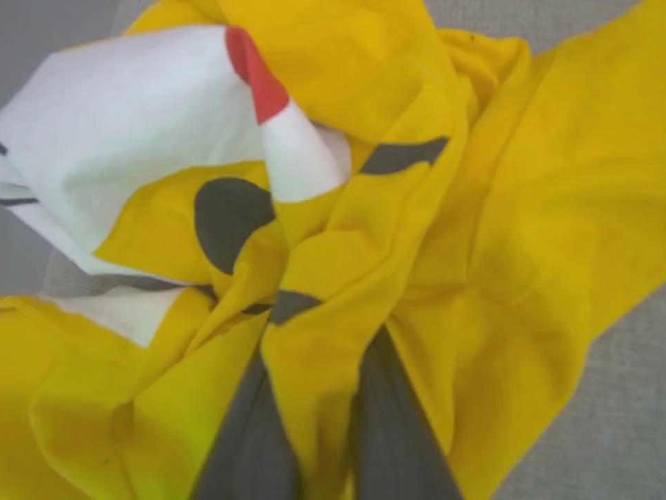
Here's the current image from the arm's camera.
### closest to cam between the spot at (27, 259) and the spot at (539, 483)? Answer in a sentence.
The spot at (539, 483) is nearer the lens.

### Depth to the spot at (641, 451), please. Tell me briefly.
Roughly 4.1 in.

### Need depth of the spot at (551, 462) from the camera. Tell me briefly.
About 4.2 in from the camera.

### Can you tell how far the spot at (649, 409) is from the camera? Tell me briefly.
Roughly 4.1 in from the viewpoint.

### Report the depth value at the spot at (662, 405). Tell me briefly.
Roughly 4.1 in.

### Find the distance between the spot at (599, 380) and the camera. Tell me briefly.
Approximately 4.3 in.

